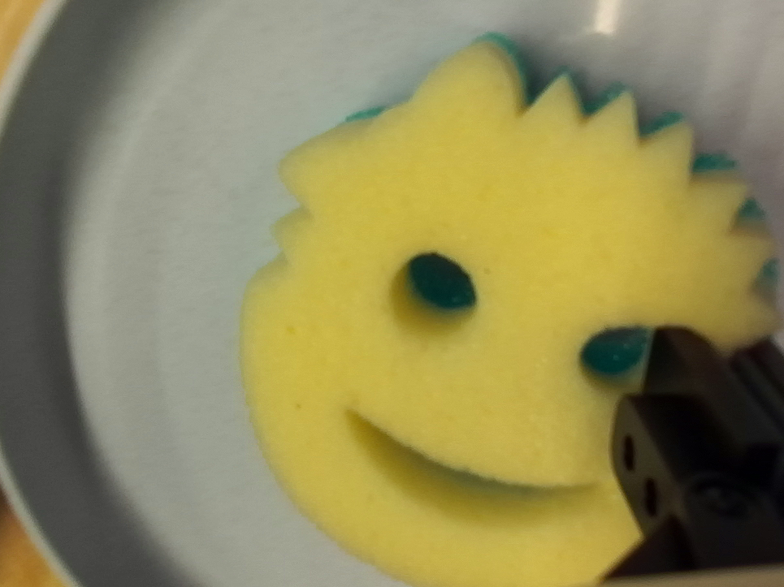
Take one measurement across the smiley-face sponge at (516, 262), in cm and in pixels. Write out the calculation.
True size ≈ 9.9 cm
Edges: (335, 539), (628, 93)
Size in pixels = sqrt((628 - 335)^2 + (539 - 93)^2) = 534 px
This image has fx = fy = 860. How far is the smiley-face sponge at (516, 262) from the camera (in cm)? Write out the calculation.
Distance = focal length * true size / size in pixels = 860 * 9.9 / 534 = 15.9 cm
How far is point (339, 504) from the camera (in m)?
0.175
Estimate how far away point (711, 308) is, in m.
0.146
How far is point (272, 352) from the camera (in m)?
0.166
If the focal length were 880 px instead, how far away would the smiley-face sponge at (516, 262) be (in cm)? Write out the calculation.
Distance = focal length * true size / size in pixels = 880 * 9.9 / 534 = 16.3 cm
